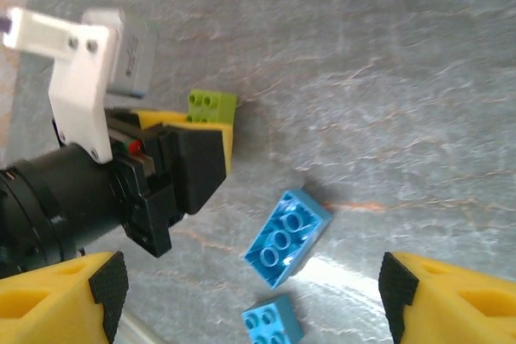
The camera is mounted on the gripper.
Robot self-check: advance 270 mm in gripper direction; still short of the light blue brick at [296, 221]? Yes or no? Answer: no
from the fingertips, is the smaller lime green brick at [208, 106] under 100 mm away
Yes or no? Answer: no
Horizontal alignment with the light blue brick at [296, 221] requires moving which way, left or right? Answer: Horizontally, the light blue brick at [296, 221] is offset from the gripper to the right.
